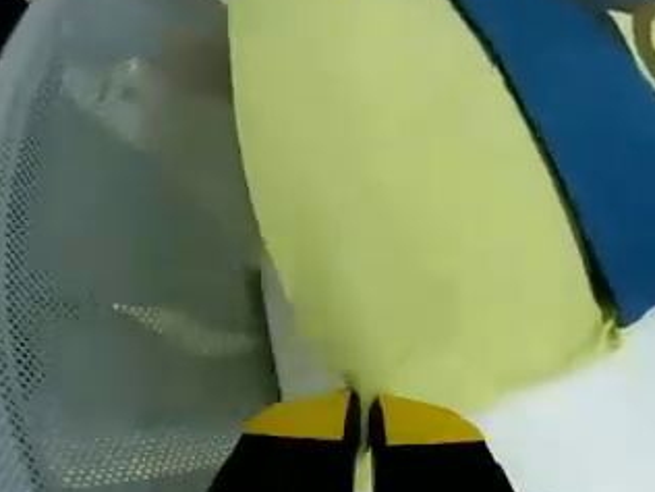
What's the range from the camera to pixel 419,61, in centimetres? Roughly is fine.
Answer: 31 cm.
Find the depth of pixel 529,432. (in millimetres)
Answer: 219 mm.
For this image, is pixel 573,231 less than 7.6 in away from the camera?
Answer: No.
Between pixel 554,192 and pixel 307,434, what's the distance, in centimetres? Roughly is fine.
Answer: 24 cm.
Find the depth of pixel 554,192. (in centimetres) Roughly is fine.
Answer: 25 cm.
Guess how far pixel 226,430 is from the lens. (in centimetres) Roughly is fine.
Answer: 25 cm.
